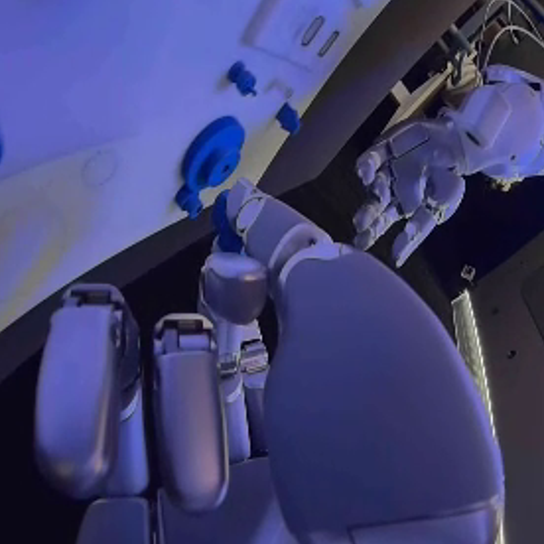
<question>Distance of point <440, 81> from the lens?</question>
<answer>About 117.4 centimeters.</answer>
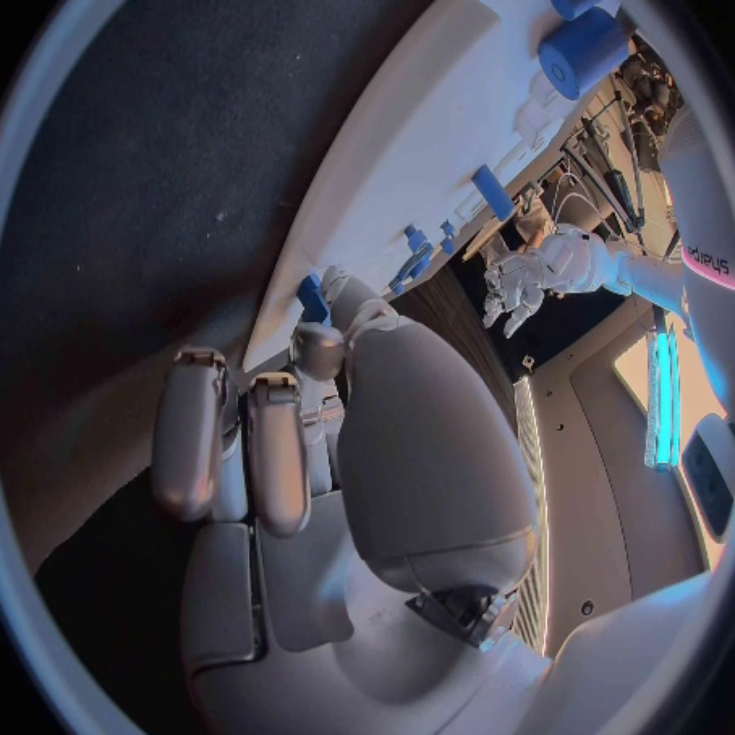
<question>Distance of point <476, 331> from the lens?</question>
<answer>About 235.5 centimeters.</answer>
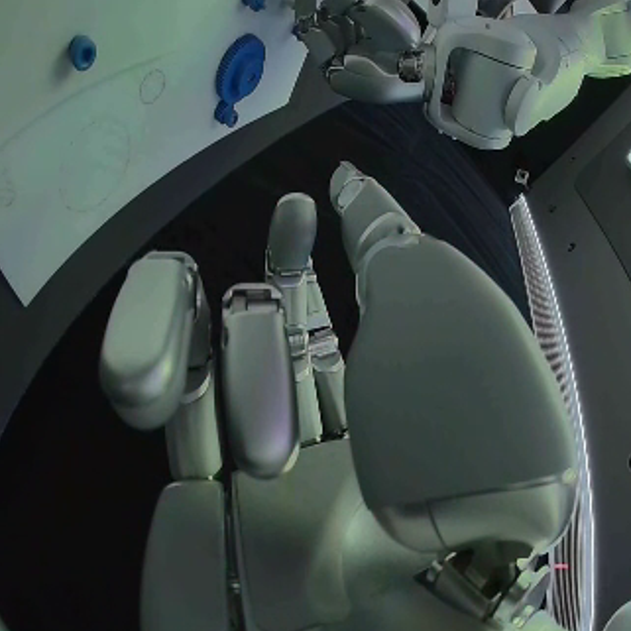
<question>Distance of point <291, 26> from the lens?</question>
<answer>About 23.4 centimeters.</answer>
